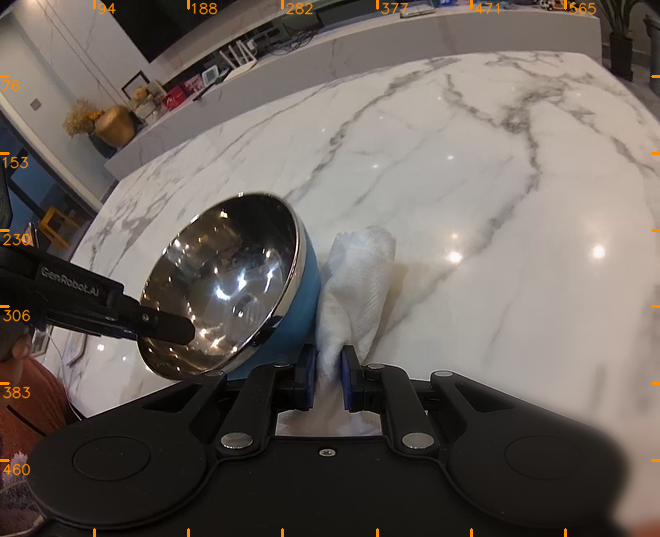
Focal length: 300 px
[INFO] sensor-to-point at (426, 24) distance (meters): 0.910
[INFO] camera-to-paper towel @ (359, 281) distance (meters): 0.151
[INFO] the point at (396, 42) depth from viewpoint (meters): 1.017
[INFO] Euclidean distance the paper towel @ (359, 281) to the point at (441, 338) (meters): 0.064
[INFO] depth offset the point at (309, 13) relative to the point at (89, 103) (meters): -0.513
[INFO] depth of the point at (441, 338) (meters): 0.170
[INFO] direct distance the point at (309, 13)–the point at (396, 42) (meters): 0.542
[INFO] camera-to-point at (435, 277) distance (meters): 0.193
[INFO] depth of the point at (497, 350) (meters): 0.152
